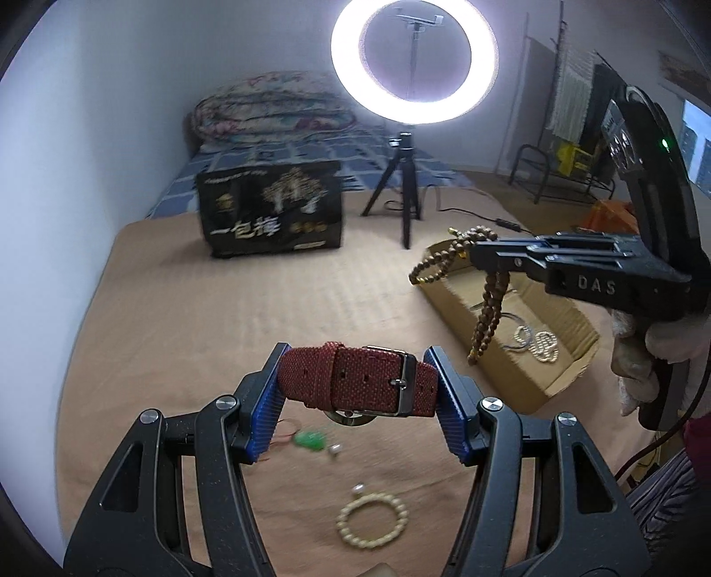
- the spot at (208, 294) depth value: 37 centimetres
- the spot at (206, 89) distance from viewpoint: 102 centimetres
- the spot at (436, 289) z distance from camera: 36 centimetres
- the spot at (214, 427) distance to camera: 6 centimetres
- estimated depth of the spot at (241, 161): 86 centimetres
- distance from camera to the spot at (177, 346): 29 centimetres
